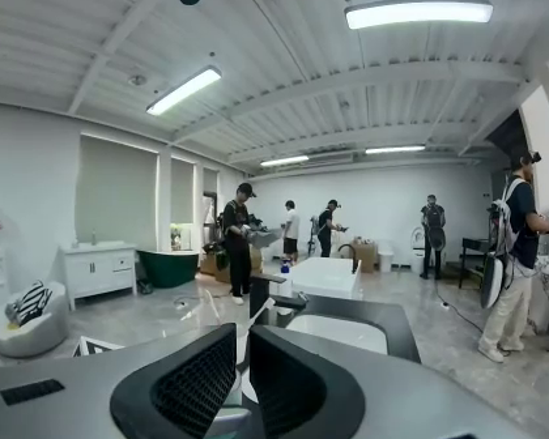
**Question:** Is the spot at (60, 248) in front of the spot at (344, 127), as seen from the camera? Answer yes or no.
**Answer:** Yes.

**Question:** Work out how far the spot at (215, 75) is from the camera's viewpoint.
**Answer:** 1.62 metres.

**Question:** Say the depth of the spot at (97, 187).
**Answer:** 2.33 metres.

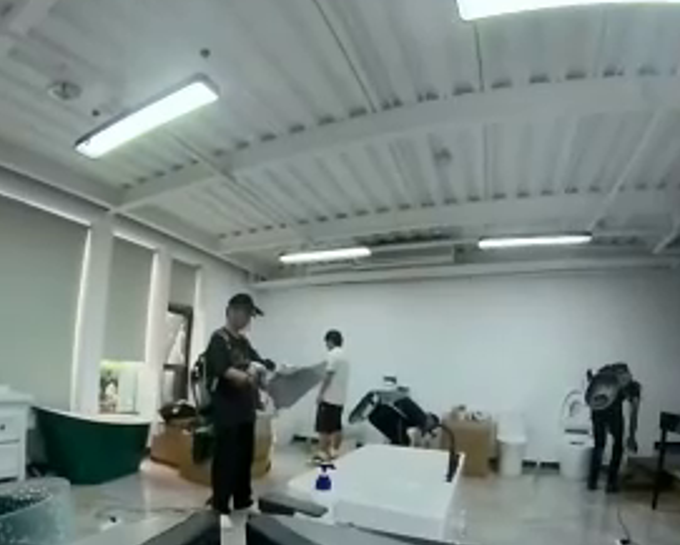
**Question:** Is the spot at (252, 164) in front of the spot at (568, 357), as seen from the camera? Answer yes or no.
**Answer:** Yes.

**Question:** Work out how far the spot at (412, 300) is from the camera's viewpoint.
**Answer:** 4.79 metres.

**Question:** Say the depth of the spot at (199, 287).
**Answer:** 4.56 metres.

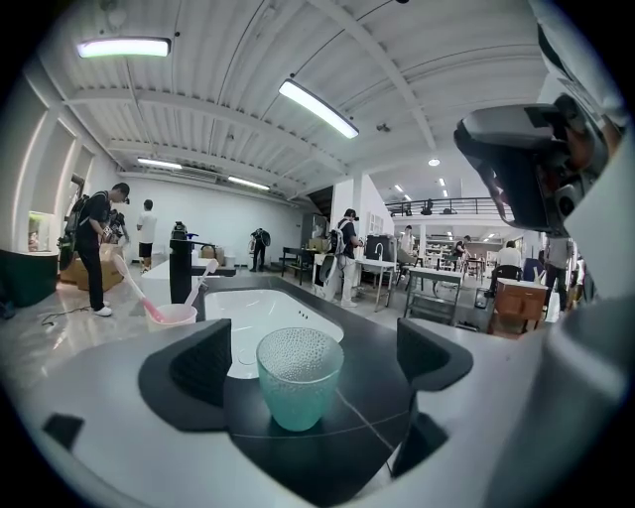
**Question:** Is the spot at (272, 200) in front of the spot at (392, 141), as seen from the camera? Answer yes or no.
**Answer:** No.

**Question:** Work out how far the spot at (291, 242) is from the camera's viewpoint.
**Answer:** 5.14 metres.

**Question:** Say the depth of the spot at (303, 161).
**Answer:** 3.13 metres.

